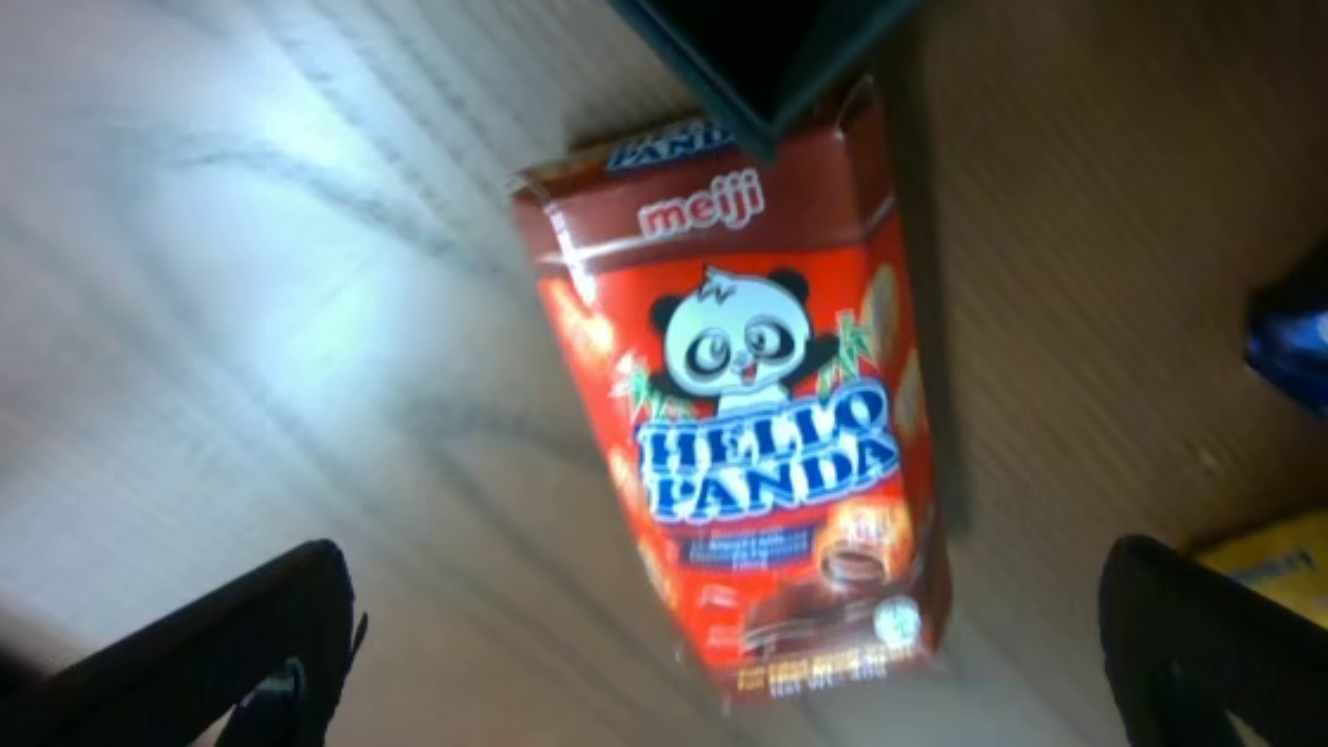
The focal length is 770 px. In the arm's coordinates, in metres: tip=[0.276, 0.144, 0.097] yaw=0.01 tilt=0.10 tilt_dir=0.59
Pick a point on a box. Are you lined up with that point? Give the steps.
Box: at (757, 406)
Spot straight below the gripper: (687, 368)
Offset right in the picture ≈ 0.015 m
Offset up in the picture ≈ -0.009 m
Picture right, in the arm's axes = (cos(yaw), sin(yaw)) = (cos(0.01), sin(0.01)) = (1.000, 0.010)
Picture up, in the arm's axes = (-sin(yaw), cos(yaw)) = (-0.010, 1.000)
Move = offset right × picture right + offset up × picture up = 0.015 × (1.000, 0.010) + (-0.009) × (-0.010, 1.000) = (0.015, -0.009) m
Target = tip + move = (0.276, 0.144) + (0.015, -0.009) = (0.291, 0.135) m
Distance to move = √(0.015² + (-0.009)²) = 0.017 m
Lined up (within 0.02 m)? 0.017 < 0.02, so yes
